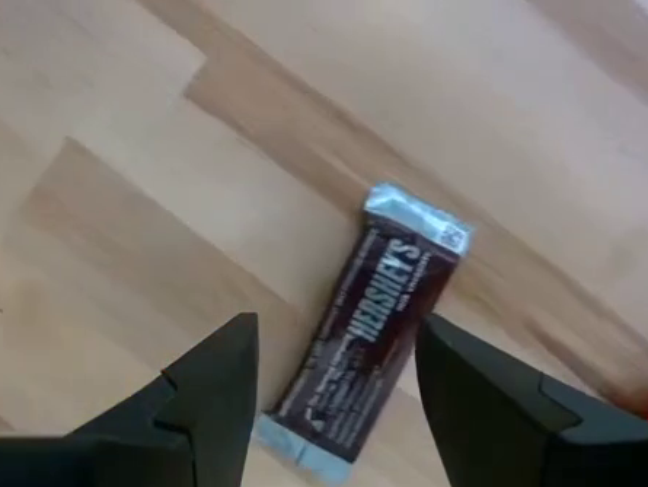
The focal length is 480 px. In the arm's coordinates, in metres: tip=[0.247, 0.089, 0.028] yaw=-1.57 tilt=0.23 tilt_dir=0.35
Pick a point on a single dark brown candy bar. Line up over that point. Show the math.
Single dark brown candy bar: at (376, 330)
Going straight down, the gripper lands at: (348, 308)
Gap right in the picture ≈ 0.009 m
Gap up in the picture ≈ -0.007 m
Picture right, in the arm's axes = (cos(yaw), sin(yaw)) = (cos(-1.57), sin(-1.57)) = (0.001, -1.000)
Picture up, in the arm's axes = (-sin(yaw), cos(yaw)) = (1.000, 0.001)
Move = gap right × picture right + gap up × picture up = 0.009 × (0.001, -1.000) + (-0.007) × (1.000, 0.001) = (-0.007, -0.009) m
New position = tip + move = (0.247, 0.089) + (-0.007, -0.009) = (0.240, 0.080) m
Distance to move = √((-0.007)² + (-0.009)²) = 0.011 m
Lined up to begin with (within 0.02 m)? 0.011 < 0.02, so yes
